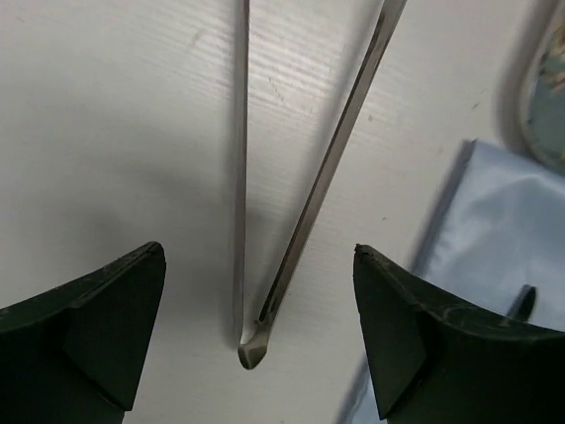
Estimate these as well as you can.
Tell me: the spot at (523,49) or the spot at (124,371), which is nearer the camera? -> spot at (124,371)
Let me know the depth of the spot at (123,147). [cm] A rough figure will do. Number only. -> 20
Any idea how far the spot at (124,371) is from the spot at (523,49) (cm)? A rough figure will do. Number only. -> 26
Give me the depth of the spot at (362,15). [cm] A rough figure will do. Number only. -> 20
depth from camera for the spot at (288,124)
[cm] A rough figure will do. Number only. -> 21
Let me know whether the spot at (370,47) is farther from the camera than 40 cm. Yes or no? -> no
